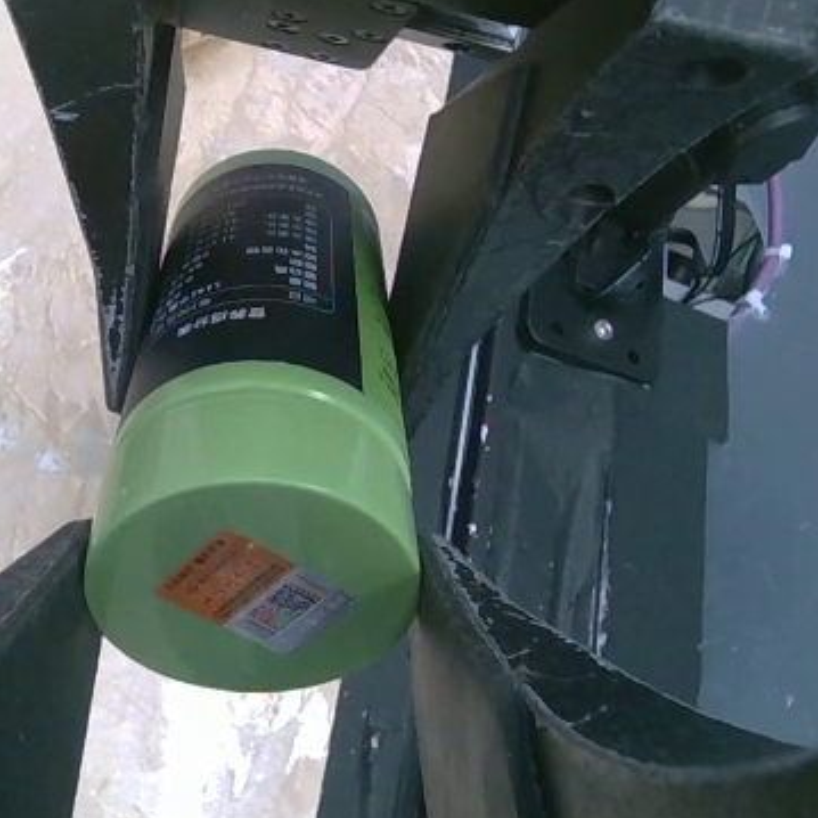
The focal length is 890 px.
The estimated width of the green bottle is 4.3cm.
